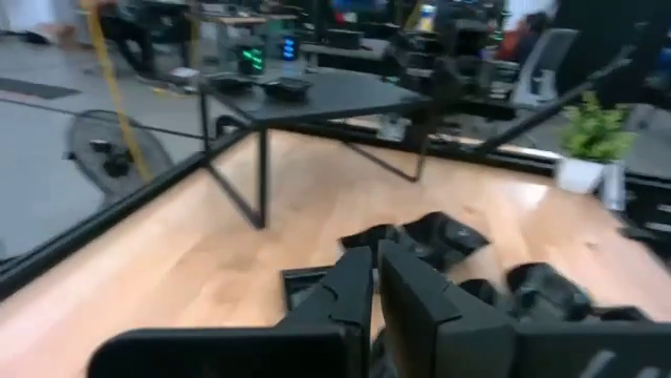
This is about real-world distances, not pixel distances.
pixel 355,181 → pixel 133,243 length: 363 millimeters
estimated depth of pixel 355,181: 625 millimeters
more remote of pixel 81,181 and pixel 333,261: pixel 81,181
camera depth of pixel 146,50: 3834 millimeters
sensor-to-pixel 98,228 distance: 421 millimeters
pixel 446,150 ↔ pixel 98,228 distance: 655 millimeters
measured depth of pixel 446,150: 761 millimeters
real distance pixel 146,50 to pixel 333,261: 4392 millimeters
